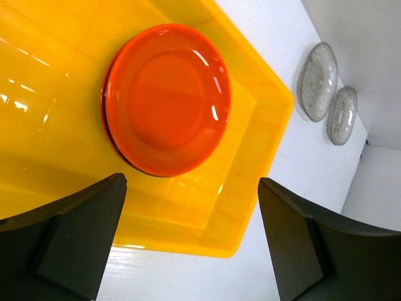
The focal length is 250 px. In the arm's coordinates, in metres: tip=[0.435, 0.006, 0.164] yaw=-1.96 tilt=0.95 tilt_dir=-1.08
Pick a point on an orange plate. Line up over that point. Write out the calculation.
Orange plate: at (166, 97)
Where the gripper would land: (117, 153)
Offset right in the image ~ 0.059 m
Offset up in the image ~ 0.052 m
Image right, in the arm's axes = (cos(yaw), sin(yaw)) = (cos(-1.96), sin(-1.96)) = (-0.379, -0.925)
Image up, in the arm's axes = (-sin(yaw), cos(yaw)) = (0.925, -0.379)
Move = offset right * image right + offset up * image up = 0.059 * (-0.379, -0.925) + 0.052 * (0.925, -0.379) = (0.026, -0.074) m
Target = tip + move = (0.435, 0.006) + (0.026, -0.074) = (0.461, -0.068) m
Length of the move = sqrt(0.026**2 + (-0.074)**2) = 0.078 m
Lined up already (within 0.02 m)? 0.078 >= 0.02, so no
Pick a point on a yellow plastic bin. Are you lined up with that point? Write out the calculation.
Yellow plastic bin: at (251, 125)
Where the gripper would land: (117, 153)
Offset right in the image ~ 0.225 m
Offset up in the image ~ 0.011 m
Image right, in the arm's axes = (cos(yaw), sin(yaw)) = (cos(-1.96), sin(-1.96)) = (-0.379, -0.925)
Image up, in the arm's axes = (-sin(yaw), cos(yaw)) = (0.925, -0.379)
Move = offset right * image right + offset up * image up = 0.225 * (-0.379, -0.925) + 0.011 * (0.925, -0.379) = (-0.075, -0.212) m
Target = tip + move = (0.435, 0.006) + (-0.075, -0.212) = (0.360, -0.206) m
Length of the move = sqrt((-0.075)**2 + (-0.212)**2) = 0.225 m
Lined up (within 0.02 m)? 0.225 >= 0.02, so no
